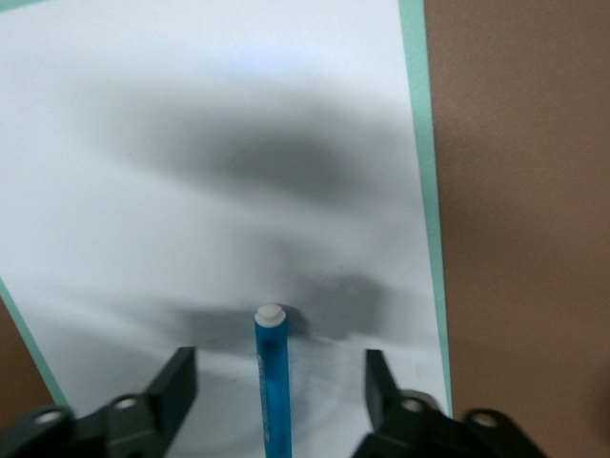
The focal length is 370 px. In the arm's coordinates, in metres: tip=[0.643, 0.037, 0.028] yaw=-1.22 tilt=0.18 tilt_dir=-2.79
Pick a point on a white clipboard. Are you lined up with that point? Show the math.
White clipboard: at (238, 172)
Where the gripper would land: (284, 342)
Offset right in the image ≈ -0.019 m
Offset up in the image ≈ 0.082 m
Image right, in the arm's axes = (cos(yaw), sin(yaw)) = (cos(-1.22), sin(-1.22)) = (0.344, -0.939)
Image up, in the arm's axes = (-sin(yaw), cos(yaw)) = (0.939, 0.344)
Move = offset right × image right + offset up × image up = -0.019 × (0.344, -0.939) + 0.082 × (0.939, 0.344) = (0.070, 0.046) m
New position = tip + move = (0.643, 0.037) + (0.070, 0.046) = (0.713, 0.083) m
Length of the move = √(0.070² + 0.046²) = 0.084 m
Lined up (within 0.02 m)? 0.084 ≥ 0.02, so no
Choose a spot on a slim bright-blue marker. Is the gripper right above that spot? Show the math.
Slim bright-blue marker: at (272, 382)
Where the gripper would land: (284, 342)
Offset right in the image ≈ -0.007 m
Offset up in the image ≈ -0.023 m
Image right, in the arm's axes = (cos(yaw), sin(yaw)) = (cos(-1.22), sin(-1.22)) = (0.344, -0.939)
Image up, in the arm's axes = (-sin(yaw), cos(yaw)) = (0.939, 0.344)
Move = offset right × image right + offset up × image up = -0.007 × (0.344, -0.939) + (-0.023) × (0.939, 0.344) = (-0.024, -0.001) m
New position = tip + move = (0.643, 0.037) + (-0.024, -0.001) = (0.619, 0.036) m
Length of the move = √((-0.024)² + (-0.001)²) = 0.024 m
Lined up (within 0.02 m)? 0.024 ≥ 0.02, so no
